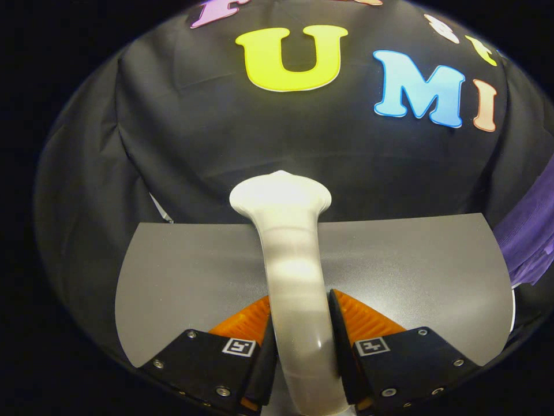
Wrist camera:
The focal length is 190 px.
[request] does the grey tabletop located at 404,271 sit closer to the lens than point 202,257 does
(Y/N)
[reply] Y
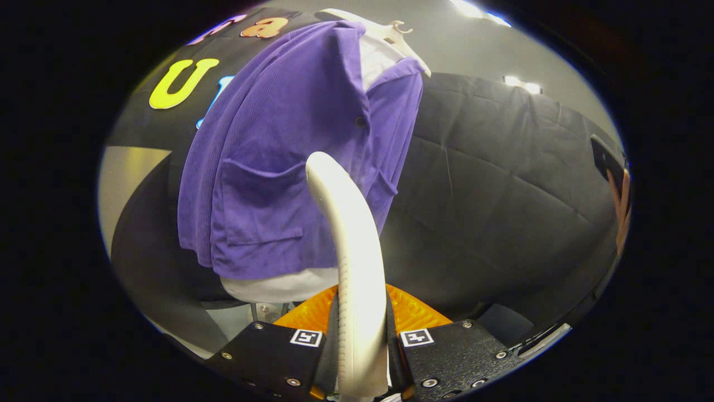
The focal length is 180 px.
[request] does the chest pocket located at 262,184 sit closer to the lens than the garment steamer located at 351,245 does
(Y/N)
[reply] N
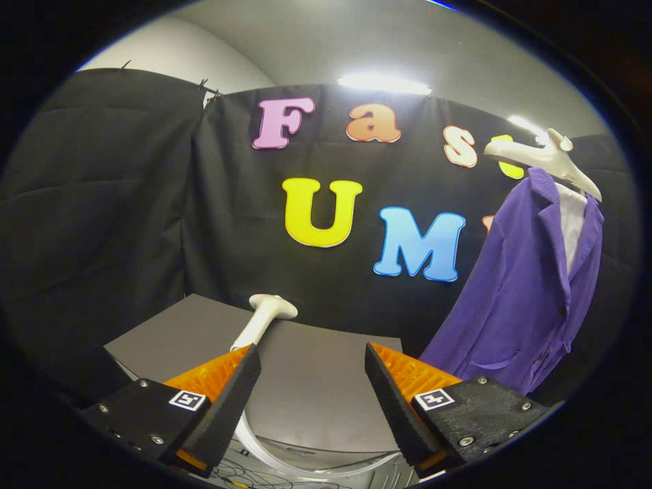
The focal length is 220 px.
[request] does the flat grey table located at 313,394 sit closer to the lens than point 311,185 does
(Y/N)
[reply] Y
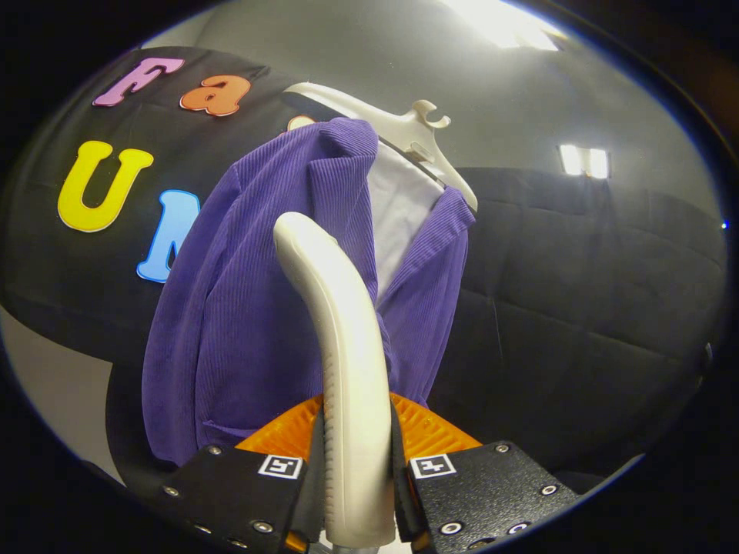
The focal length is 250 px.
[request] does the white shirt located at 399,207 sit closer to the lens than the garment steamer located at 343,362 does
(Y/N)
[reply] N
